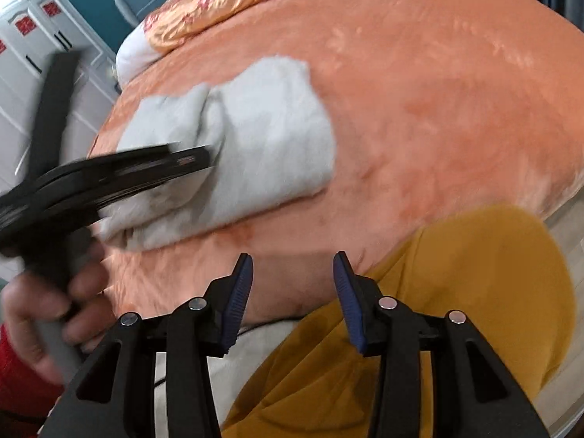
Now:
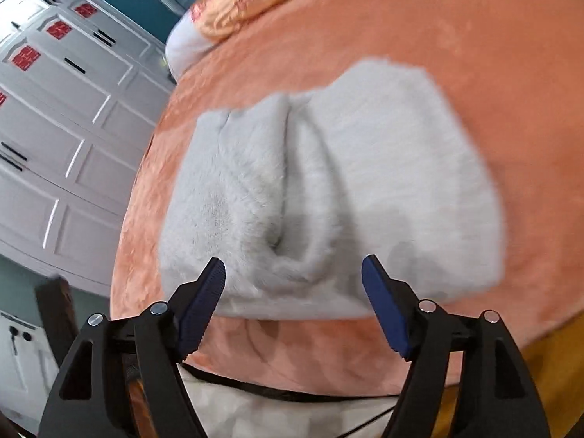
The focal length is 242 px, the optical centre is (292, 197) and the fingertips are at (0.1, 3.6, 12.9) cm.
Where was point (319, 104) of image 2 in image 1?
[227, 89]
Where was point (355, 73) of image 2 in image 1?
[256, 67]
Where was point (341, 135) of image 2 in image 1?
[236, 105]
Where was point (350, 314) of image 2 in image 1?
[225, 219]
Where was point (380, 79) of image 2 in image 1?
[269, 68]
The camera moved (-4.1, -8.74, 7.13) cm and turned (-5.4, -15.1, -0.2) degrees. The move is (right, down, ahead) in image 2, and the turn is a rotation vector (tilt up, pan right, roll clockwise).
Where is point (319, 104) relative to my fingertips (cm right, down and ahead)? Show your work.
Match in image 1: (227, 89)
Lens distortion: too large to triangulate
Depth ≈ 24.5 cm
Right of the camera ≈ 3.0 cm
Down from the camera ≈ -9.9 cm
From the fingertips = (right, down, depth) − fingertips = (3.0, -9.9, 24.5) − (0.1, 3.6, 12.9) = (2.9, -13.5, 11.6) cm
Between the fingers? no
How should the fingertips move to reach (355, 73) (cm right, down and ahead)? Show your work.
Match in image 1: (256, 67)
Lens distortion: too large to triangulate
Depth ≈ 22.8 cm
Right of the camera ≈ 6.8 cm
Down from the camera ≈ -13.2 cm
From the fingertips = (right, down, depth) − fingertips = (6.8, -13.2, 22.8) − (0.1, 3.6, 12.9) = (6.7, -16.8, 9.9) cm
Between the fingers? no
